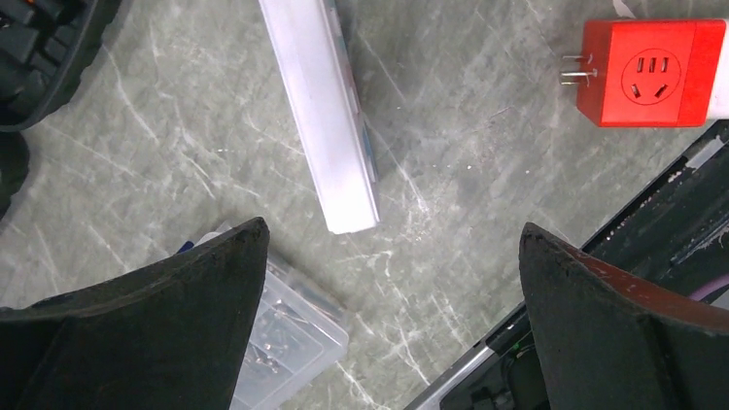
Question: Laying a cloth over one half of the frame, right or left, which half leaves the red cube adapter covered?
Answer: right

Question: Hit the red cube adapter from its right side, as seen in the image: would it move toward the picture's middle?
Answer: yes

